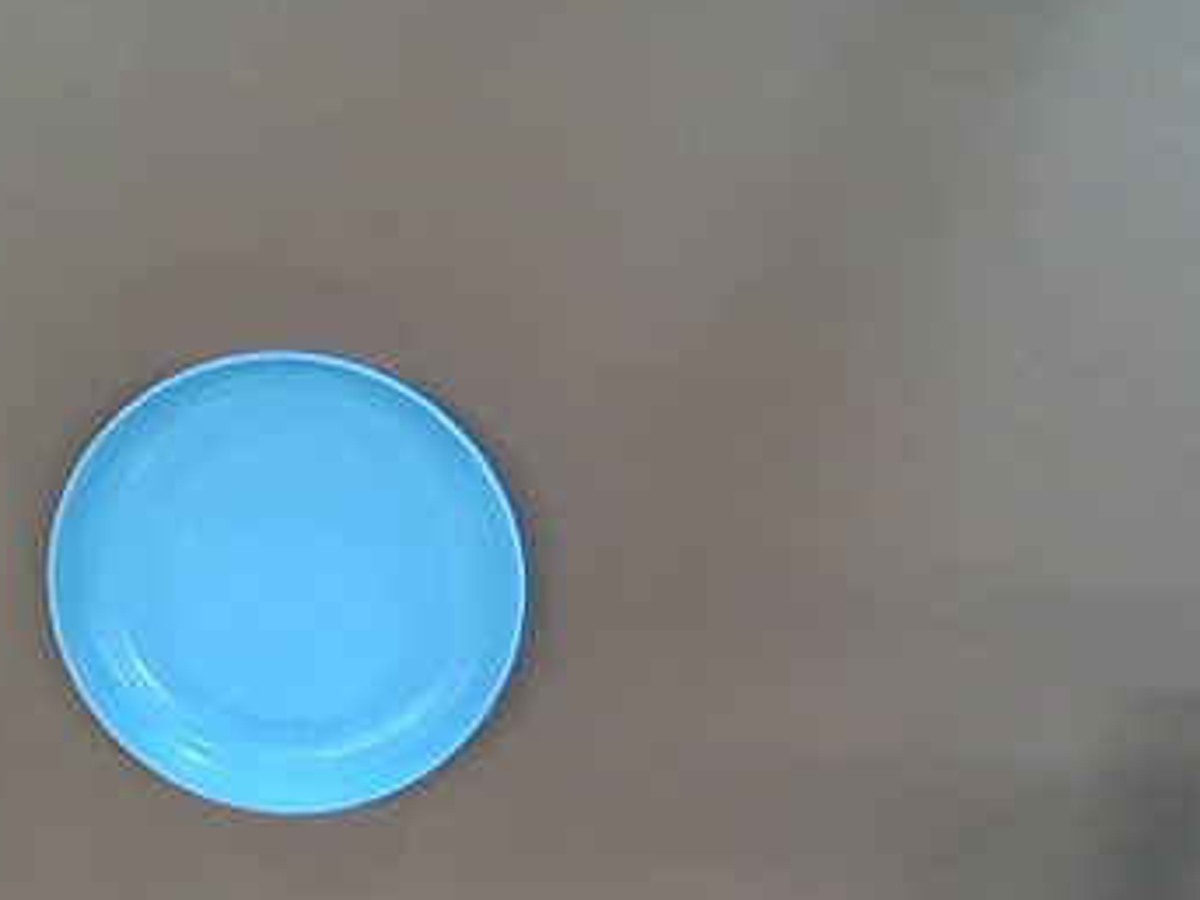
The camera sees the blue plate at pixel x=285, y=548 at a depth of 57.8 cm.
In reality, the blue plate at pixel x=285, y=548 is 20.0 cm wide.
